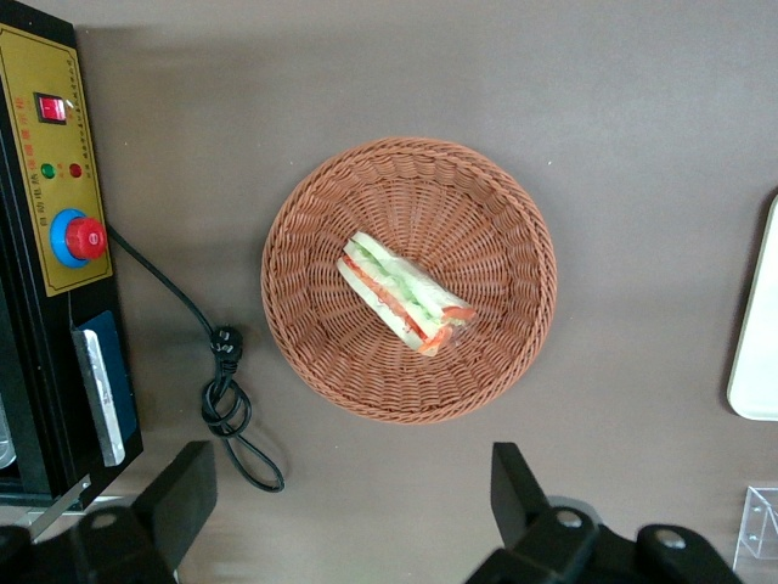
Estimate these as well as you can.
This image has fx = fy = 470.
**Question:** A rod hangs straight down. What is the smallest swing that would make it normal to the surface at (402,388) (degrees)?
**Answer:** 56

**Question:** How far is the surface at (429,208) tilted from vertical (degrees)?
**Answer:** 85

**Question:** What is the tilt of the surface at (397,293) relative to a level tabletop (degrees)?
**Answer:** 46

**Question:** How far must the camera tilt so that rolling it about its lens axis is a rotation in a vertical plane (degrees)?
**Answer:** 75

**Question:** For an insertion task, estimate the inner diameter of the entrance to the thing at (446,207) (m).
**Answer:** 0.273

